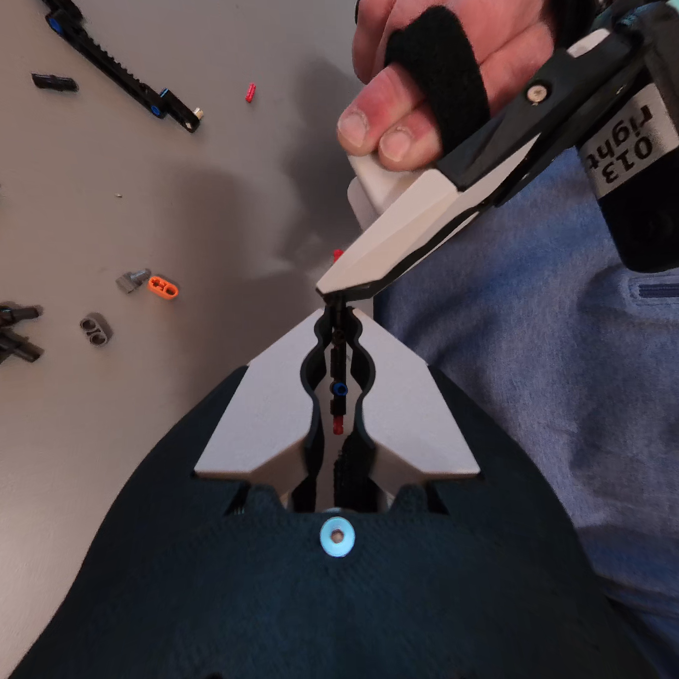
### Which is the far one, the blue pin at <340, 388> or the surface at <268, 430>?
The blue pin at <340, 388>.

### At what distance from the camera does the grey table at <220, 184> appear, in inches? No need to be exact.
8 in.

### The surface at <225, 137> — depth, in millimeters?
204 mm.

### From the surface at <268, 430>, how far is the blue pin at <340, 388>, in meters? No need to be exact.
0.06 m.

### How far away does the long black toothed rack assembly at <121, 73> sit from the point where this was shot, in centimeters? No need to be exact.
16 cm.

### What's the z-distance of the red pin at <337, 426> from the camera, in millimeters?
133 mm.

